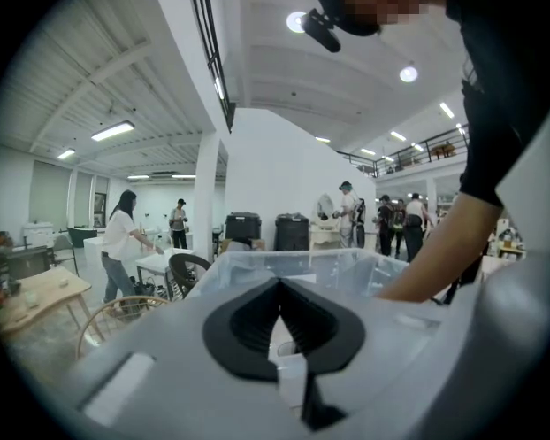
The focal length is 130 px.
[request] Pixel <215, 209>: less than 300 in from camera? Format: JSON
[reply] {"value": true}
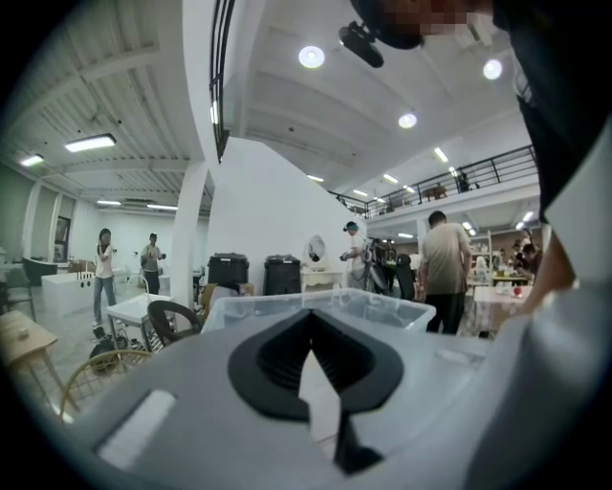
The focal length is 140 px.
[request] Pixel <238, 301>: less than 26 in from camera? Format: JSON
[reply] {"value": true}
